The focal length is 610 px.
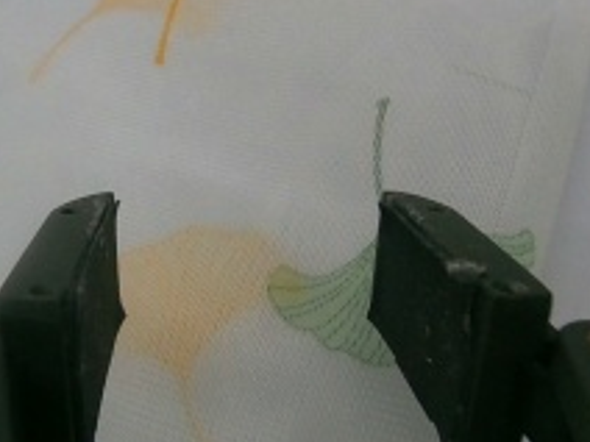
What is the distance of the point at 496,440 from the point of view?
0.257 ft

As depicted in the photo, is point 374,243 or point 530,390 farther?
point 374,243

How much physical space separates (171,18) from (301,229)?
0.074 meters

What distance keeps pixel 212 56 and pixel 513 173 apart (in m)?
0.080

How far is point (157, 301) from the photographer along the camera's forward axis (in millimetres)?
134

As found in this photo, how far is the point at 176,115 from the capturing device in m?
0.154

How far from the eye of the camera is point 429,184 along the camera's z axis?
0.145 meters

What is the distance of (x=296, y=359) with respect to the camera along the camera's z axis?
128mm

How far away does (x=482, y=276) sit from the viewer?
7.7 cm

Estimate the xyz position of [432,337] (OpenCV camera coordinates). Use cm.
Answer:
(1.8, 1.6, 8.5)

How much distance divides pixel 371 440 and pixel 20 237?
92 mm

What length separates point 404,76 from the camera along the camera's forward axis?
0.514 ft

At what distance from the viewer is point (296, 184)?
0.476 feet

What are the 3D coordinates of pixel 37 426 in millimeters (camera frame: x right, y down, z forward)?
(-31, 25, 70)

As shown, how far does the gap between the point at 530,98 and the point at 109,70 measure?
0.350 feet

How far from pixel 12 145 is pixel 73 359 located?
0.100m

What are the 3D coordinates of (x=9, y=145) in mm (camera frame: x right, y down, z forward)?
(-75, -20, 150)

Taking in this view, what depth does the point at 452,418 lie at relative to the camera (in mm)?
80

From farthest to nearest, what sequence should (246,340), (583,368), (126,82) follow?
(126,82) → (246,340) → (583,368)

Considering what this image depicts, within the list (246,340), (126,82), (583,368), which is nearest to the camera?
(583,368)

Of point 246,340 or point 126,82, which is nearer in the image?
point 246,340

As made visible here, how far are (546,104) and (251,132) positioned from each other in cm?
7.0
